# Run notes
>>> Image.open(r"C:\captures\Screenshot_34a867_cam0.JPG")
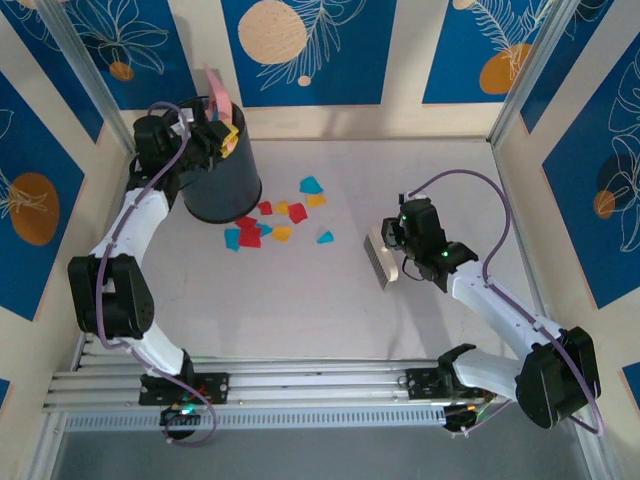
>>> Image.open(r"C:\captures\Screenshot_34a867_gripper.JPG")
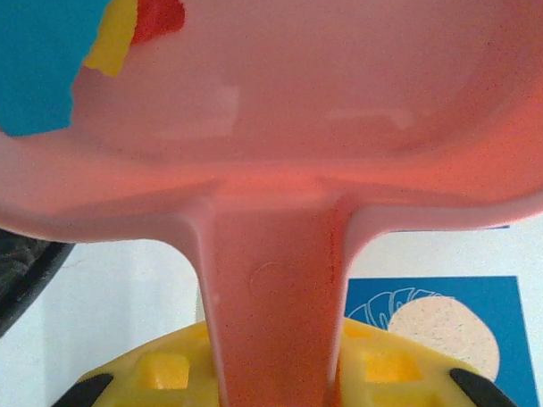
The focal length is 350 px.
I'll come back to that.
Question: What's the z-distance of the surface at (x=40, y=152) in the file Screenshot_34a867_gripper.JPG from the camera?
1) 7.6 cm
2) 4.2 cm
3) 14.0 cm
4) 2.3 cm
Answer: 1

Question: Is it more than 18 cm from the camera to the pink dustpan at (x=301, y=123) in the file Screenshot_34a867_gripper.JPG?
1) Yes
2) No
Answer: 2

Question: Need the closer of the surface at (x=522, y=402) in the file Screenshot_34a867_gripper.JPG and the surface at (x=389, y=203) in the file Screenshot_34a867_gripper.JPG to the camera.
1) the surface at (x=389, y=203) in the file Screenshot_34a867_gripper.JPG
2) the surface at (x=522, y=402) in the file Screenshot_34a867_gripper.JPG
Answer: 1

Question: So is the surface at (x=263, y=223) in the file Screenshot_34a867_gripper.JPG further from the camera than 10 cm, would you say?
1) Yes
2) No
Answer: 2

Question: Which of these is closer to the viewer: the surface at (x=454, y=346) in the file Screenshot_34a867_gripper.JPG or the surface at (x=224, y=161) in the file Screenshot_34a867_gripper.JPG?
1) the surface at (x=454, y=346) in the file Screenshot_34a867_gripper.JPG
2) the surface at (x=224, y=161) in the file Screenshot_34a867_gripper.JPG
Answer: 2

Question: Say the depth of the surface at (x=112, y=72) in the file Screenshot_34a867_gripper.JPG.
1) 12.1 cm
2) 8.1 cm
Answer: 2

